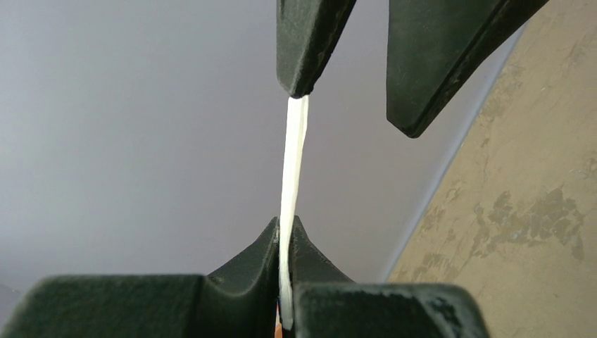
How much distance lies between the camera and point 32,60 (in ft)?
1.803

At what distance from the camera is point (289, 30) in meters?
0.066

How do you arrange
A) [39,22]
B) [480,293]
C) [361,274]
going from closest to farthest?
[480,293] → [39,22] → [361,274]

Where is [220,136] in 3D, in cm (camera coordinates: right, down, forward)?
(-17.2, -7.3, 63.1)

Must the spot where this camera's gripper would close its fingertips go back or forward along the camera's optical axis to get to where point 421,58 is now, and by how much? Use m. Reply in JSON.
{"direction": "back", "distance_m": 0.058}

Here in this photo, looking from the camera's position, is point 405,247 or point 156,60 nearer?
point 156,60

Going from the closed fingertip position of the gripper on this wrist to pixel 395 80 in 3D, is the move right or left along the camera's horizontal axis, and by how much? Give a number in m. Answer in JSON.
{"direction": "right", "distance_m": 0.038}

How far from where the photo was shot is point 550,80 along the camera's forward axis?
56.2cm

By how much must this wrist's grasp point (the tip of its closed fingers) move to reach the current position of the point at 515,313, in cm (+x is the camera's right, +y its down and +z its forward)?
(30.0, 17.0, 26.3)

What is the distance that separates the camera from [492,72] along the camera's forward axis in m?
0.748

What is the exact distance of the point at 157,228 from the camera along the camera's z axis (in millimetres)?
636

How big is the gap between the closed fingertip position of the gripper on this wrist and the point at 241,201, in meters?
0.525

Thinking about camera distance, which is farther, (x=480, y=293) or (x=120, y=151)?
(x=120, y=151)

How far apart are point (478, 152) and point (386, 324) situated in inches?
28.16

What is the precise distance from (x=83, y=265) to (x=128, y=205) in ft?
0.518

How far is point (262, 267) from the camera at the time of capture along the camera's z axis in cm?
8.6

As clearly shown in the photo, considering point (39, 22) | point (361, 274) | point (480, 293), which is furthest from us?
point (361, 274)

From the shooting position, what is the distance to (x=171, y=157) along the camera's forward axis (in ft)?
2.034

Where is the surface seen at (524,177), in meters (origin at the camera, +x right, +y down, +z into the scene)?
(0.376, 0.009, 0.509)

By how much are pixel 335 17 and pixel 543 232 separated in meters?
0.519

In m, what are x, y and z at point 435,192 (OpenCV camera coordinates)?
(0.312, 0.049, 0.712)

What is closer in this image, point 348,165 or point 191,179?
point 191,179

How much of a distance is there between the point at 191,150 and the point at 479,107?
2.243ft

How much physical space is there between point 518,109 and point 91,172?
862 mm

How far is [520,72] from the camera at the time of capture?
647 millimetres

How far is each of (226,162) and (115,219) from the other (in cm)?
25.7

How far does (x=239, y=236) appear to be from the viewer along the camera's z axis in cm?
66.6
